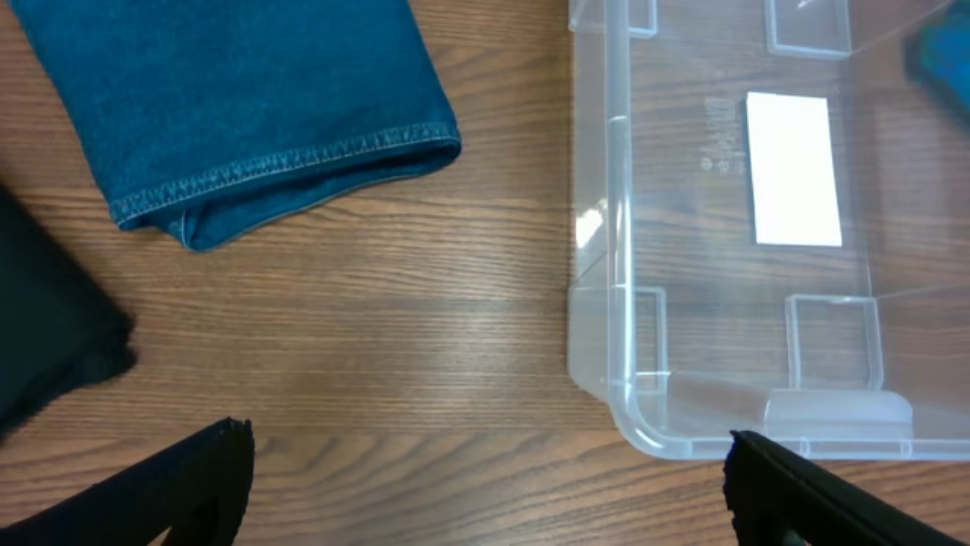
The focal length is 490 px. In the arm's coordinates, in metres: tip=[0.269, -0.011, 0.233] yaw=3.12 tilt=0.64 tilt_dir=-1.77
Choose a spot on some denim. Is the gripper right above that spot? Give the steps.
Denim: at (253, 105)
Spot straight below the gripper: (439, 385)
Error right in the image ≈ -0.117 m
Error up in the image ≈ 0.164 m
Image right, in the arm's axes = (cos(yaw), sin(yaw)) = (cos(3.12), sin(3.12)) = (-1.000, 0.022)
Image up, in the arm's axes = (-sin(yaw), cos(yaw)) = (-0.022, -1.000)
Move = error right × image right + error up × image up = -0.117 × (-1.000, 0.022) + 0.164 × (-0.022, -1.000) = (0.113, -0.167) m
New position = tip + move = (0.269, -0.011) + (0.113, -0.167) = (0.382, -0.178) m
Length of the move = √(0.113² + (-0.167)²) = 0.202 m
Lined up (within 0.02 m)? 0.202 ≥ 0.02, so no
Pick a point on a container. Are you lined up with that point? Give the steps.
Container: at (796, 342)
Spot straight below the gripper: (439, 385)
Error right in the image ≈ 0.268 m
Error up in the image ≈ 0.033 m
Image right, in the arm's axes = (cos(yaw), sin(yaw)) = (cos(3.12), sin(3.12)) = (-1.000, 0.022)
Image up, in the arm's axes = (-sin(yaw), cos(yaw)) = (-0.022, -1.000)
Move = error right × image right + error up × image up = 0.268 × (-1.000, 0.022) + 0.033 × (-0.022, -1.000) = (-0.269, -0.027) m
New position = tip + move = (0.269, -0.011) + (-0.269, -0.027) = (0.000, -0.038) m
Length of the move = √((-0.269)² + (-0.027)²) = 0.270 m
Lined up (within 0.02 m)? 0.270 ≥ 0.02, so no
